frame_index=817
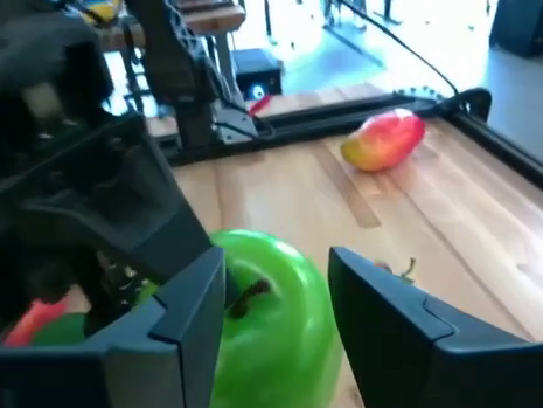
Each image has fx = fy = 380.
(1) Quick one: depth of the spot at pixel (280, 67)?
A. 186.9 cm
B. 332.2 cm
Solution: A.
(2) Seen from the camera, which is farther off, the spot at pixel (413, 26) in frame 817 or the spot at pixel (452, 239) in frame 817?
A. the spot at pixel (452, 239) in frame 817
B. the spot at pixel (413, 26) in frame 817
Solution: B.
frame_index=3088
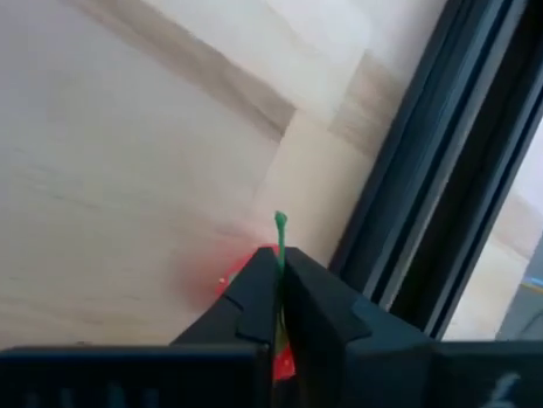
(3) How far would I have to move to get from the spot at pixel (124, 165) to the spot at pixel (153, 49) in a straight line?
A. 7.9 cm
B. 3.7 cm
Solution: B.
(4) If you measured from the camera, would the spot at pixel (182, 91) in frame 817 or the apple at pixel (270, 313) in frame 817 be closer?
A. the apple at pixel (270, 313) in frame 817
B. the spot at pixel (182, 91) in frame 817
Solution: A.
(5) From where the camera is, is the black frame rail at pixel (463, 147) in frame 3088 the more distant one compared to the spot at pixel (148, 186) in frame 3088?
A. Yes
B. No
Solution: A.
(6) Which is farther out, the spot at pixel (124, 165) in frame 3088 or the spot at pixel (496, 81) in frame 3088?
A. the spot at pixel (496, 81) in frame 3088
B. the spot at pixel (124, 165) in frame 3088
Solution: A.
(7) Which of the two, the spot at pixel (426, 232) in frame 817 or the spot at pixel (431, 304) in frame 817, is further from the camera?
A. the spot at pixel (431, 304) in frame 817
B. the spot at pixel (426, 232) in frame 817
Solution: B.
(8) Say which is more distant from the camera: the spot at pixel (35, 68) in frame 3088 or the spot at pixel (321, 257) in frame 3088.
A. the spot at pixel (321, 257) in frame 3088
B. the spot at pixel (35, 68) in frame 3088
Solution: A.
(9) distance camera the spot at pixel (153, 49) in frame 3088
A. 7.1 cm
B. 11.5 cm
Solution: B.
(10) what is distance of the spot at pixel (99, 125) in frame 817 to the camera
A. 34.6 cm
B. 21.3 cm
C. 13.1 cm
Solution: C.
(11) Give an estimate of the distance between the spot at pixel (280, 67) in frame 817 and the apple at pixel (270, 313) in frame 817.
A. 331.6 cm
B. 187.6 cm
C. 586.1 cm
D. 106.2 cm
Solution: B.
